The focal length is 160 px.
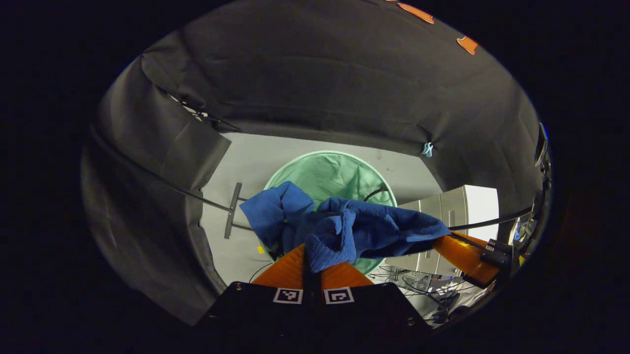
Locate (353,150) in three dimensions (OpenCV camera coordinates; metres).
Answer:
(0.238, -0.196, 0.963)

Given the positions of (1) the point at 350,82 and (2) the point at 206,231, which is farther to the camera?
(2) the point at 206,231

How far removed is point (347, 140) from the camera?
93.6 centimetres

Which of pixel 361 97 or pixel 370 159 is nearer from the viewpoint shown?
pixel 361 97

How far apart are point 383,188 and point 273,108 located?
0.64 meters

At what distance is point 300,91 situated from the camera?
1.916 feet

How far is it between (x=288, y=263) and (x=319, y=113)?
0.77 m

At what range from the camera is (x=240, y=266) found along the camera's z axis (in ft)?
2.00

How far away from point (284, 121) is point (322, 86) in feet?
1.04

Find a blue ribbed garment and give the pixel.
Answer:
(344,228)

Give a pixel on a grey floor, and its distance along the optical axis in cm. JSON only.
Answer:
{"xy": [256, 162], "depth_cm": 83.4}

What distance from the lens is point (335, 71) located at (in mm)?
468

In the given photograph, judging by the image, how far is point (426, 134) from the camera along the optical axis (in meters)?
0.81

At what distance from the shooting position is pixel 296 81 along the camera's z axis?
0.53 metres

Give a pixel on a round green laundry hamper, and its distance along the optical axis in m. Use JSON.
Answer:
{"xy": [339, 172], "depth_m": 0.511}

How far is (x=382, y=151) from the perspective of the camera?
1.01 metres

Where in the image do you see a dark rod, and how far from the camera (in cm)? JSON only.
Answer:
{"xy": [231, 216], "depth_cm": 69.3}

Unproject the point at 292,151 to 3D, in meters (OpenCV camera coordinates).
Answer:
(-0.136, -0.174, 0.897)

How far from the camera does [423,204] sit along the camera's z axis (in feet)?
1.73

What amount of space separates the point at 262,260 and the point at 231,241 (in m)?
0.19

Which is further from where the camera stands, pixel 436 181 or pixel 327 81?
pixel 436 181

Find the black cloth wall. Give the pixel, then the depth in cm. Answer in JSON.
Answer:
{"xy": [320, 83], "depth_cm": 53.9}
